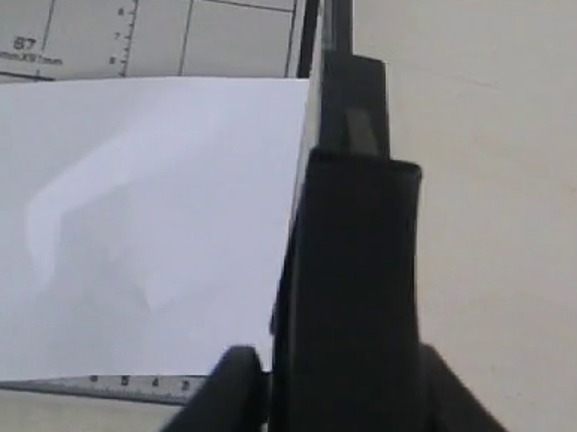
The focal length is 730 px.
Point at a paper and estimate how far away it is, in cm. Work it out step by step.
Pixel: (112, 213)
Endpoints: (110, 81), (118, 374)
Size in pixels = sqrt((118 - 110)^2 + (374 - 81)^2) = 293 px
True size: about 10.5 cm
Distance = focal length * true size / size in pixels = 730 * 10.5 / 293 = 26.2 cm
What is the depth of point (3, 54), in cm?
27.1
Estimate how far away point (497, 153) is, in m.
0.323
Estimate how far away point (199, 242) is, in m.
0.258
